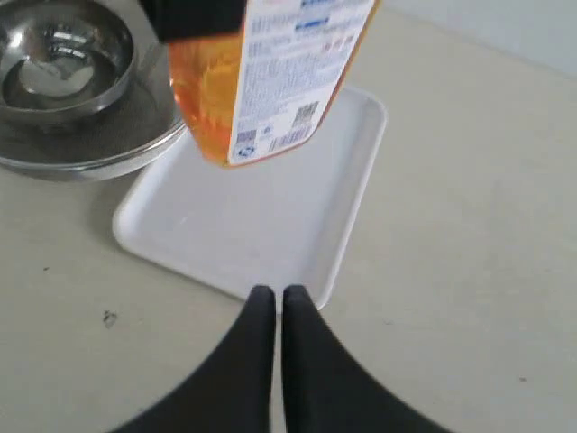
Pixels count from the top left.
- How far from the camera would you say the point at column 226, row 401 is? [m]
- 0.066 m
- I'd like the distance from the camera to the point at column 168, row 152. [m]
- 0.412 m
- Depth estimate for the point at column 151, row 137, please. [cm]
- 41.7 cm
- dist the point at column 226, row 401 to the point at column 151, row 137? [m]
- 0.380 m
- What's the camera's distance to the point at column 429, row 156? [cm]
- 46.6 cm
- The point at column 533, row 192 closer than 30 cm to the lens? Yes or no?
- no
